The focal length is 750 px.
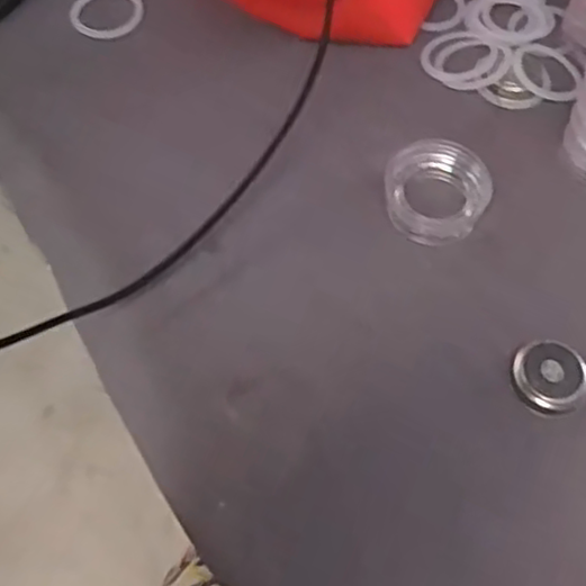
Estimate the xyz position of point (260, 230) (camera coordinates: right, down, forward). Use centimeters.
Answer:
(-2.2, -4.3, 49.9)

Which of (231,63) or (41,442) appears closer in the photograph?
(231,63)

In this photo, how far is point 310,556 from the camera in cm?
42.3

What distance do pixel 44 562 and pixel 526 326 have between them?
945 millimetres

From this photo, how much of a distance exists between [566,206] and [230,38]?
0.958ft

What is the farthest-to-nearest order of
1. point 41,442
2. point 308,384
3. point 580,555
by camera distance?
point 41,442, point 308,384, point 580,555

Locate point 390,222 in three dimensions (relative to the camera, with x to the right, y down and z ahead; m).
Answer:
(0.067, -0.050, 0.512)

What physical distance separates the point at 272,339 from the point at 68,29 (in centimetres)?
33.5

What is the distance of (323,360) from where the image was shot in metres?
0.466

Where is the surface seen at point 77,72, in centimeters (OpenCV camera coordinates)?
(-17.6, -18.0, 59.5)

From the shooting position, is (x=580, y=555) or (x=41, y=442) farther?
(x=41, y=442)

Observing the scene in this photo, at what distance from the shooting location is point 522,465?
0.440 metres

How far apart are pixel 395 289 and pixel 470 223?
0.067m

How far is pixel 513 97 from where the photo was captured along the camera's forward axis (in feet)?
1.837

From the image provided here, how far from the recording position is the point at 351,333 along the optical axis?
474mm

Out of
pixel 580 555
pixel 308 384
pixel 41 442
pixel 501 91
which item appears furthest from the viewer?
pixel 41 442

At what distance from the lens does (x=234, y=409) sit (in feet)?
1.490

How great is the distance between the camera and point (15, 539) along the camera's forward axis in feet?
3.845

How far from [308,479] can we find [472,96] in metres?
0.311

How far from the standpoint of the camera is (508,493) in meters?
0.433

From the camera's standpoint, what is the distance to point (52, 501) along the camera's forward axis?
1199 millimetres

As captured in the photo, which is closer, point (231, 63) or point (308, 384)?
point (308, 384)

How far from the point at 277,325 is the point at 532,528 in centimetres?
18.1
